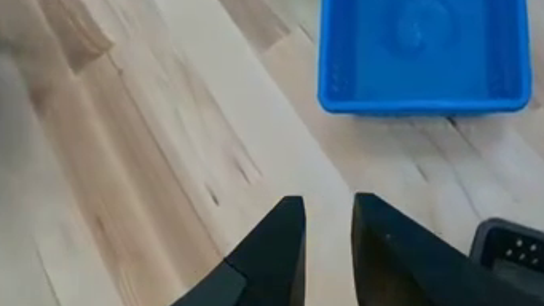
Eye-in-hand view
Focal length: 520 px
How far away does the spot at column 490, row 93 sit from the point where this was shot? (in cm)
33 centimeters
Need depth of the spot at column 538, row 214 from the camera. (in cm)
32 centimeters
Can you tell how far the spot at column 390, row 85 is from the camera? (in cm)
35 centimeters
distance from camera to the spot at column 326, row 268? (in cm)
34 centimeters
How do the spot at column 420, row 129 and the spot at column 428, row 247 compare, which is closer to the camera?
the spot at column 428, row 247
